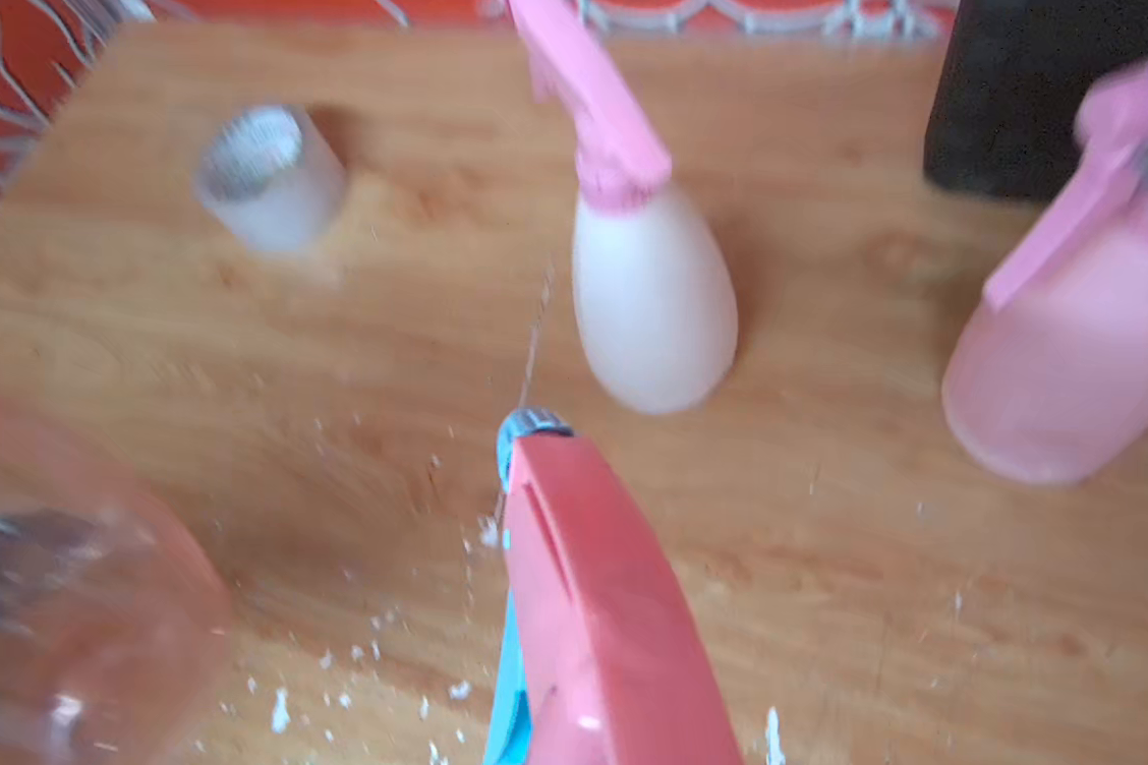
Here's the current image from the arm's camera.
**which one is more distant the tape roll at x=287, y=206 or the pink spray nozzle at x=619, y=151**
tape roll

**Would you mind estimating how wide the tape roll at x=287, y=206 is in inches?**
4.3

